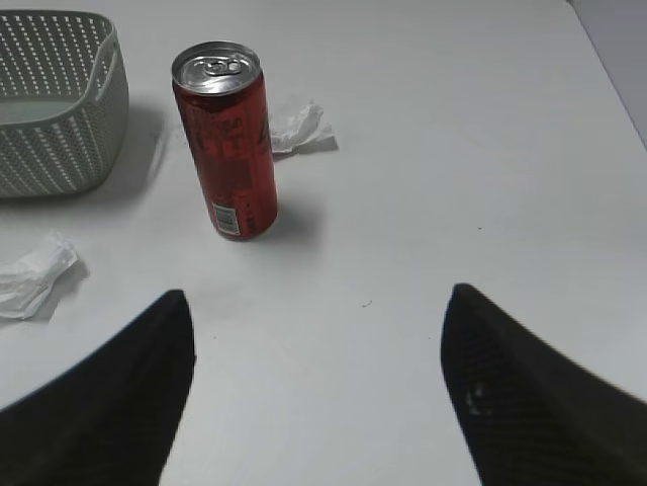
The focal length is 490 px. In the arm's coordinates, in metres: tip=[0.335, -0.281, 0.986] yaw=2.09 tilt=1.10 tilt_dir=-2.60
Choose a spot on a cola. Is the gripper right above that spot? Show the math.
Cola: pixel (227, 140)
Going straight down, the gripper lands: below the picture
Offset right in the picture ≈ -0.059 m
Offset up in the picture ≈ 0.182 m
Picture right, in the arm's axes = (cos(yaw), sin(yaw)) = (cos(2.09), sin(2.09)) = (-0.496, 0.868)
Picture up, in the arm's axes = (-sin(yaw), cos(yaw)) = (-0.868, -0.496)
Move = offset right × picture right + offset up × picture up = -0.059 × (-0.496, 0.868) + 0.182 × (-0.868, -0.496) = (-0.129, -0.141) m
New position = tip + move = (0.335, -0.281) + (-0.129, -0.141) = (0.206, -0.422) m
Distance to move = √((-0.129)² + (-0.141)²) = 0.191 m
Lined up (within 0.02 m)? 0.191 ≥ 0.02, so no
